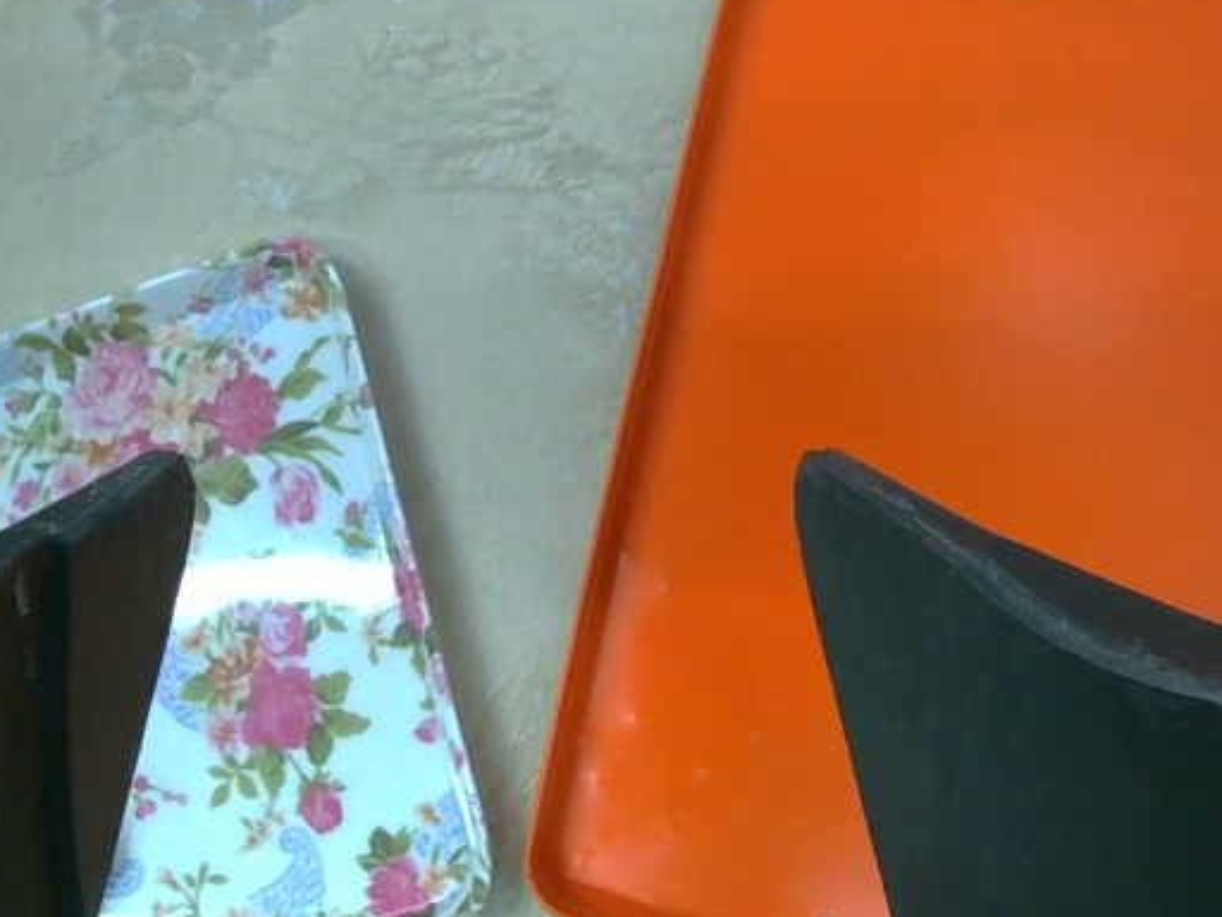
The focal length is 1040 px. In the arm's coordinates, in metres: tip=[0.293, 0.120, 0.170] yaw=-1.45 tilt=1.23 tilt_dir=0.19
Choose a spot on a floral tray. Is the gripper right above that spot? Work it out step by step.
Floral tray: at (301, 789)
Where the gripper would land: (610, 592)
Offset right in the image: about -0.090 m
Offset up in the image: about -0.054 m
Image right, in the arm's axes = (cos(yaw), sin(yaw)) = (cos(-1.45), sin(-1.45)) = (0.121, -0.993)
Image up, in the arm's axes = (-sin(yaw), cos(yaw)) = (0.993, 0.121)
Move = offset right * image right + offset up * image up = -0.090 * (0.121, -0.993) + (-0.054) * (0.993, 0.121) = (-0.065, 0.083) m
Goal = tip + move = (0.293, 0.120) + (-0.065, 0.083) = (0.228, 0.203) m
Distance to move = sqrt((-0.065)^2 + 0.083^2) = 0.105 m
Lined up (within 0.02 m)? 0.105 >= 0.02, so no
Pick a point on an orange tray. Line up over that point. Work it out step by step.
Orange tray: at (1053, 259)
Where the gripper would land: (610, 592)
Offset right in the image: about 0.133 m
Offset up in the image: about 0.092 m
Image right, in the arm's axes = (cos(yaw), sin(yaw)) = (cos(-1.45), sin(-1.45)) = (0.121, -0.993)
Image up, in the arm's axes = (-sin(yaw), cos(yaw)) = (0.993, 0.121)
Move = offset right * image right + offset up * image up = 0.133 * (0.121, -0.993) + 0.092 * (0.993, 0.121) = (0.107, -0.121) m
Goal = tip + move = (0.293, 0.120) + (0.107, -0.121) = (0.400, -0.001) m
Distance to move = sqrt(0.107^2 + (-0.121)^2) = 0.162 m
Lined up before moving (within 0.02 m)? 0.162 >= 0.02, so no
